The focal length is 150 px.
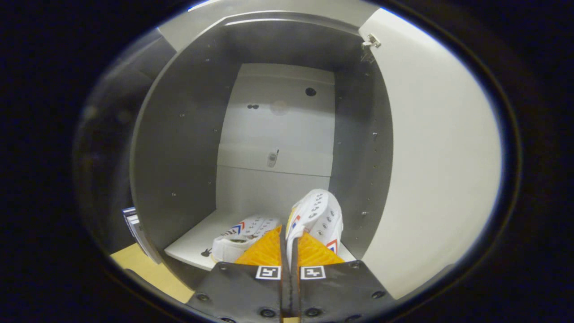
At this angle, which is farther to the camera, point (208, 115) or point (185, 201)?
point (208, 115)

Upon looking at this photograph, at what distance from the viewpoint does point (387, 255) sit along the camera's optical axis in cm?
12.0

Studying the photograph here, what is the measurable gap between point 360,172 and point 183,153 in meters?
0.328

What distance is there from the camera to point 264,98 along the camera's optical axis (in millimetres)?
389

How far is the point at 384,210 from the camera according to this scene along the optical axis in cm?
16.3

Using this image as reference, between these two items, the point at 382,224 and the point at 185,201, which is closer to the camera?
the point at 382,224

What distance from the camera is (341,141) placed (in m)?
0.350

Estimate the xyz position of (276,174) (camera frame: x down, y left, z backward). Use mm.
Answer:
(23, 41, -391)

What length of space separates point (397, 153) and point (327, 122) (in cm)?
28.6

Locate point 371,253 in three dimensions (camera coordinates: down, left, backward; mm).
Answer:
(143, -116, -155)

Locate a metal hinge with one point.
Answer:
(371, 43)

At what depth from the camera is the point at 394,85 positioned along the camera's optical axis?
141 mm

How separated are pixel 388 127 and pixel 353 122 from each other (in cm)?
12.6

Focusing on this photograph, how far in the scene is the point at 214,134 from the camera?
0.337 m

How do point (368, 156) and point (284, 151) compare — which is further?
point (284, 151)

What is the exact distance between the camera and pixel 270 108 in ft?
1.284

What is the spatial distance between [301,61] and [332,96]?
17.5 cm

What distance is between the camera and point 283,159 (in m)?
0.393
